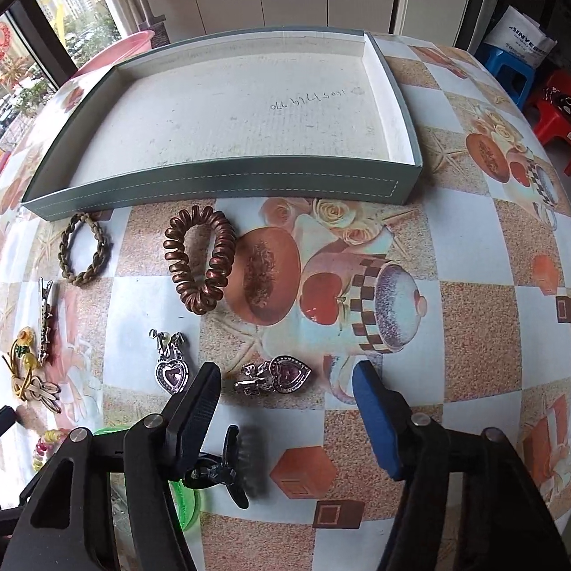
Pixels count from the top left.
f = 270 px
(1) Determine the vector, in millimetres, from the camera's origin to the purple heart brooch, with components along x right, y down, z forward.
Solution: [-3, 35, 121]
